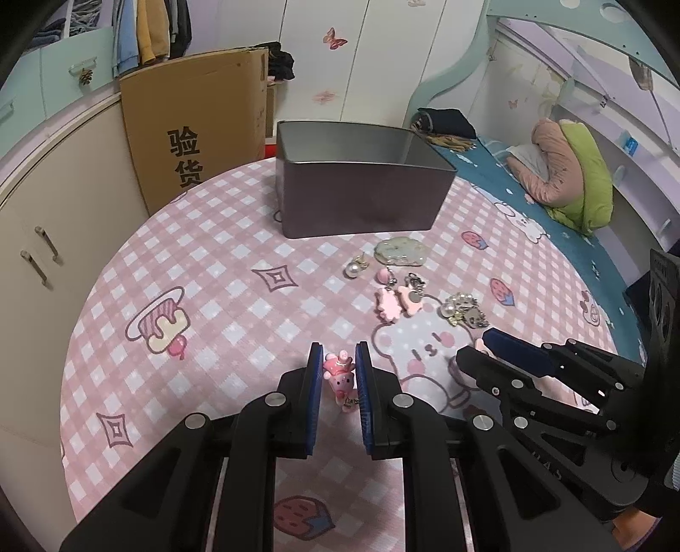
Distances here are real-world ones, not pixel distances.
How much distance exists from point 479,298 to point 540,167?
4.774 feet

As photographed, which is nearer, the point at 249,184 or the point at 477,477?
the point at 477,477

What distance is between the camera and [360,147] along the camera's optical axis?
0.811 ft

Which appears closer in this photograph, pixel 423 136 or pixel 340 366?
pixel 340 366

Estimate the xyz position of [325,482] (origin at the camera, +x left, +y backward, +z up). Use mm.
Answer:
(8, -107, -102)

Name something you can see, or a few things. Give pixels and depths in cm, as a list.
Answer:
- small pink pig charm (340,376): 11.9 cm
- cardboard box (200,140): 63.0 cm

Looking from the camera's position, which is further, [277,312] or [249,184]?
[249,184]

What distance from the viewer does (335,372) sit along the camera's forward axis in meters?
0.121

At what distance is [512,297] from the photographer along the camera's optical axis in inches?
8.17

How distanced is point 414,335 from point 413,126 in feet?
4.852

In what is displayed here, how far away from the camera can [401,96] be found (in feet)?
3.940

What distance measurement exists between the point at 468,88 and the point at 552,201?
84.7 centimetres

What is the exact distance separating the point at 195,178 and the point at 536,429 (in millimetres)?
967

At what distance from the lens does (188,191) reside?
0.229 m

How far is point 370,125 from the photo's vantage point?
0.229m

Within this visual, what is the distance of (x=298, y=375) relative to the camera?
9.2 cm

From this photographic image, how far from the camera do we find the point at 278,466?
0.109 metres

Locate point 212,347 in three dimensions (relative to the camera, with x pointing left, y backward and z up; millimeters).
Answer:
(78, -142, -38)
